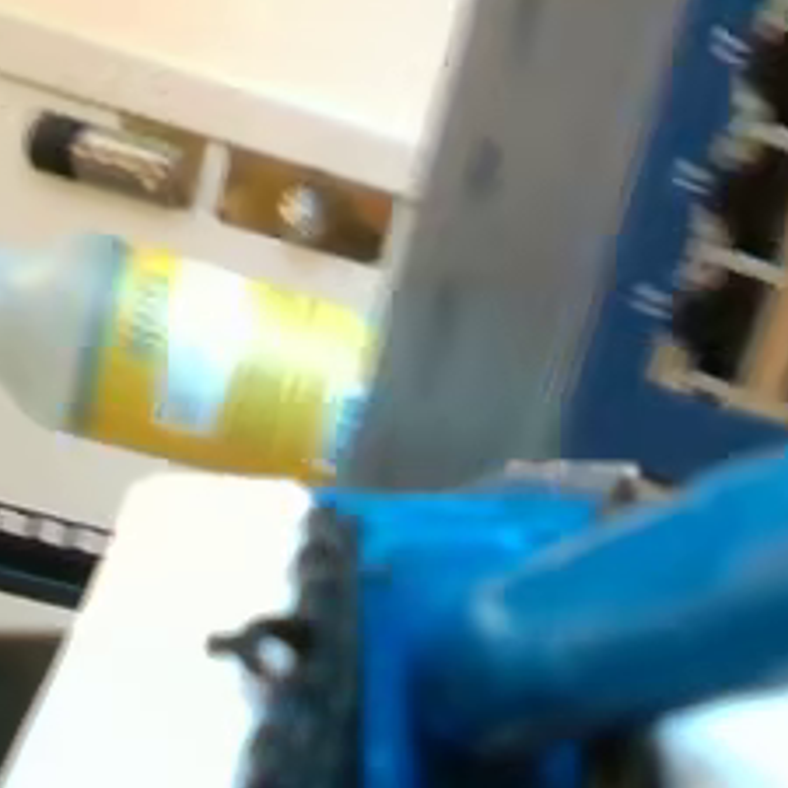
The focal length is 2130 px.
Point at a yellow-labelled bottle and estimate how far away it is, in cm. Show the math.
Position in the image: (173, 344)
Endpoints: (55, 430), (110, 234)
Span in the image = sqrt((110 - 55)**2 + (430 - 234)**2) = 204 px
Real span ~ 6.8 cm
Distance = focal length * real span / span in the image = 2130 * 6.8 / 204 = 71.0 cm
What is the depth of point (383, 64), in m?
2.634
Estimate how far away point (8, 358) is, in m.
0.708
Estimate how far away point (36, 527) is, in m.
0.918
